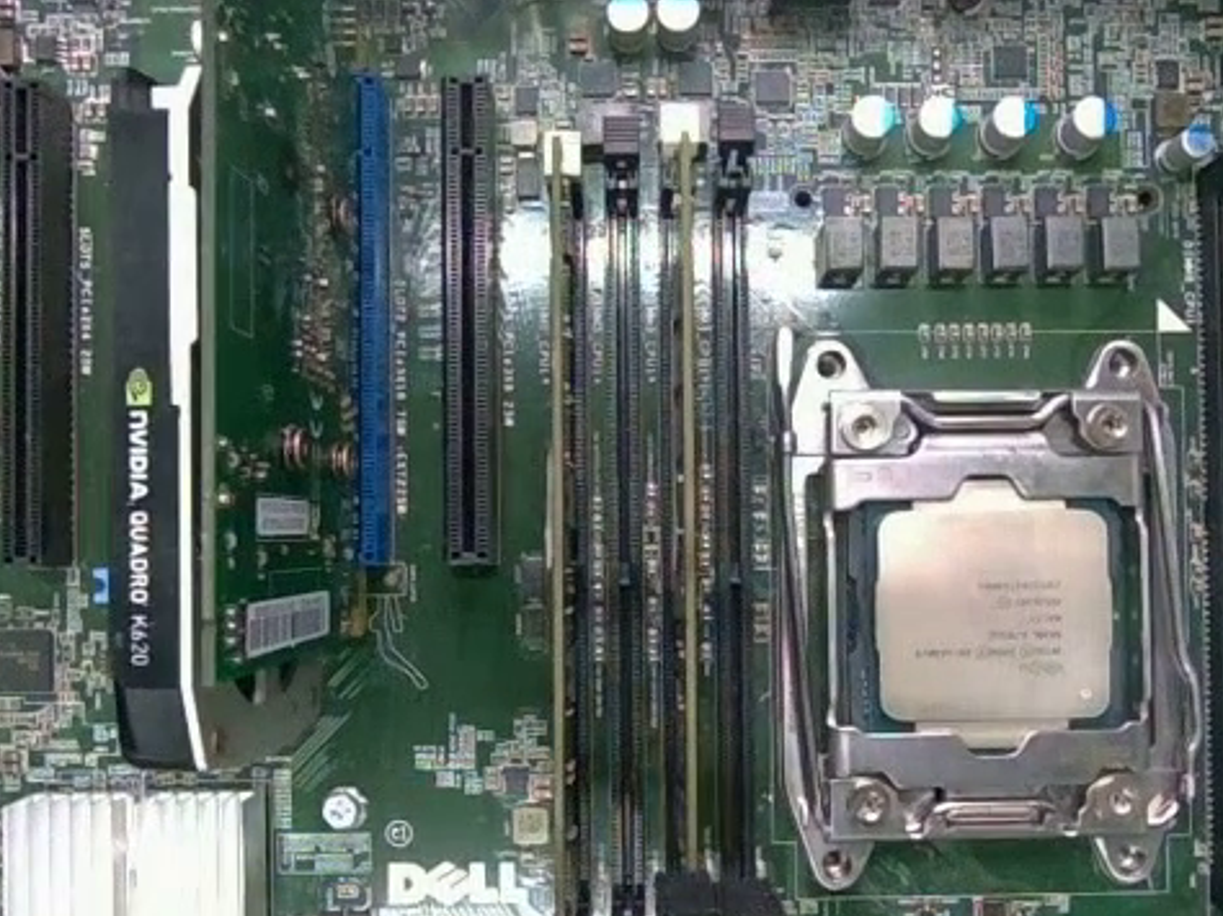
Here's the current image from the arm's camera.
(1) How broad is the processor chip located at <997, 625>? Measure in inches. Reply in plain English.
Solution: The processor chip located at <997, 625> is approximately 1.7 in in width.
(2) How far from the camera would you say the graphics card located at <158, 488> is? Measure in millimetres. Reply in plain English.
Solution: The distance between the lens and the graphics card located at <158, 488> is 124 mm.
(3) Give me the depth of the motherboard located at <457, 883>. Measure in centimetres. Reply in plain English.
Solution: The distance between the lens and the motherboard located at <457, 883> is 19.3 cm.
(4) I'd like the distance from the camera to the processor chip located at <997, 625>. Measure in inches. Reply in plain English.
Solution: Along the camera's viewing axis, the processor chip located at <997, 625> is 7.4 in out.
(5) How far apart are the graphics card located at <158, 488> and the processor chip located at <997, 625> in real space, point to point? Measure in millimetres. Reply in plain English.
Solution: The straight-line distance between the graphics card located at <158, 488> and the processor chip located at <997, 625> is 140 mm.
